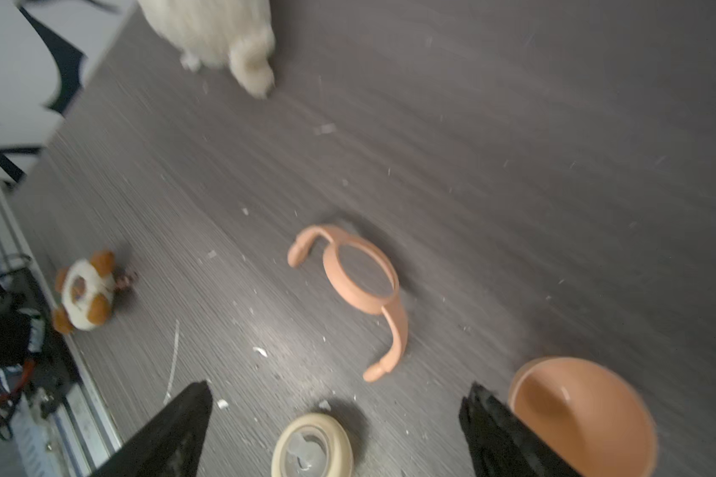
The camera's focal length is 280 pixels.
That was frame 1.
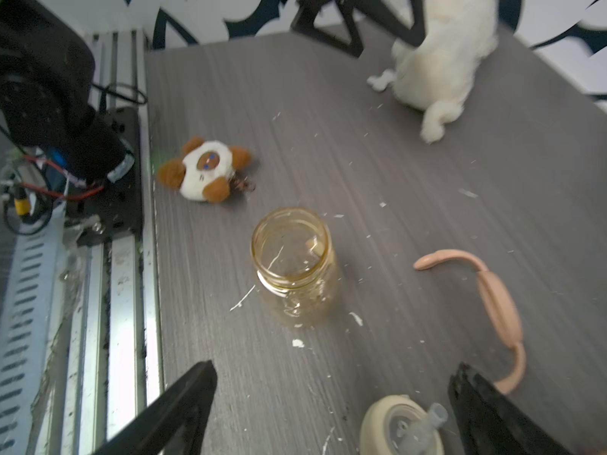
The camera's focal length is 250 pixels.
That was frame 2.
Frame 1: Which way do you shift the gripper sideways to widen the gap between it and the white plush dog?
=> right
